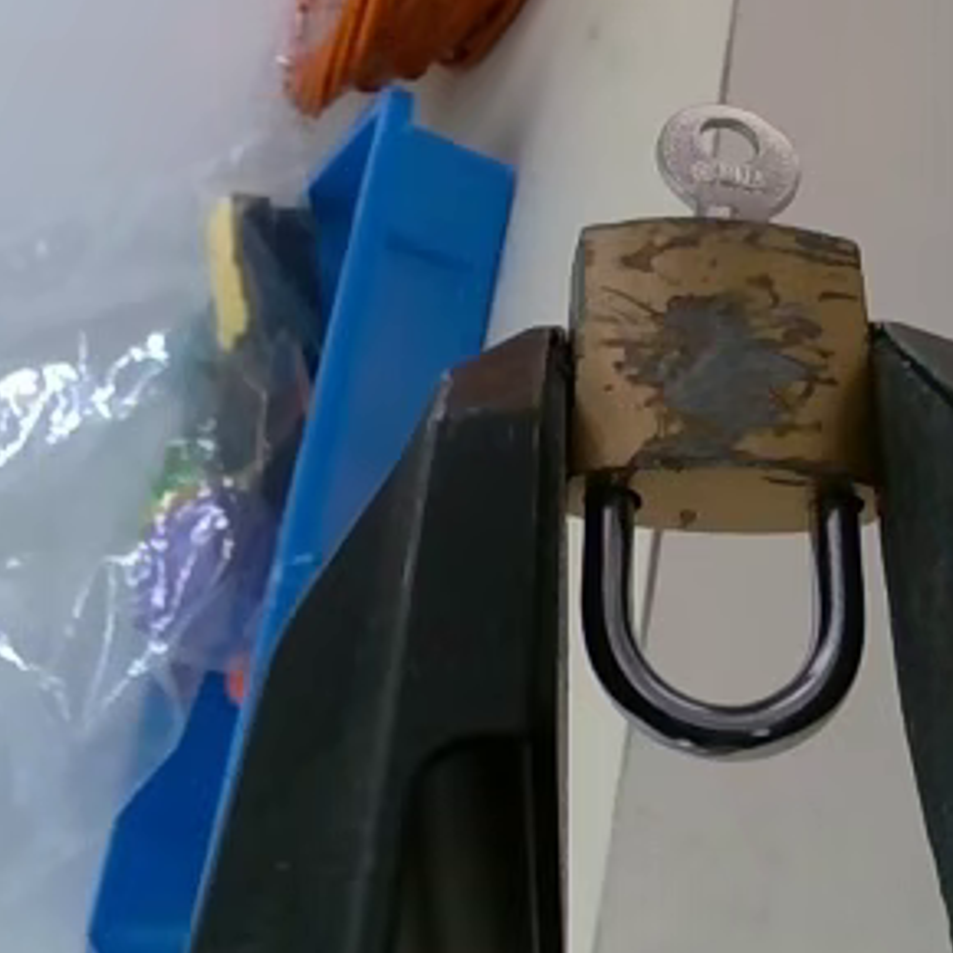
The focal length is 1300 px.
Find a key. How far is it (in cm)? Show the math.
Location: (724, 162)
Opposite edges: (655, 161), (796, 161)
Size in the image = 796 − 655 = 141 px
Actual size ≈ 1.3 cm
Depth = focal length × actual size / size in the image = 1300 × 1.3 / 141 = 12.0 cm
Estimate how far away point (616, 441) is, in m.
0.09
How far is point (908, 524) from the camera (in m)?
0.09
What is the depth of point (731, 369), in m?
0.09
